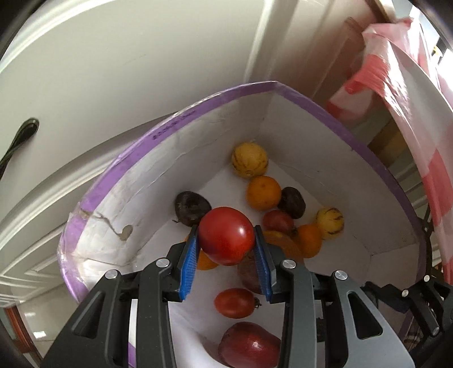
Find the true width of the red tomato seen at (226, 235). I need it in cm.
Roughly 3.5 centimeters

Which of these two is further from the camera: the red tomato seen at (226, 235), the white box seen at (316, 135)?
The white box

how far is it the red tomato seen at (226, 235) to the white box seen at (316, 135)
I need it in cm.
Roughly 15.5 centimeters

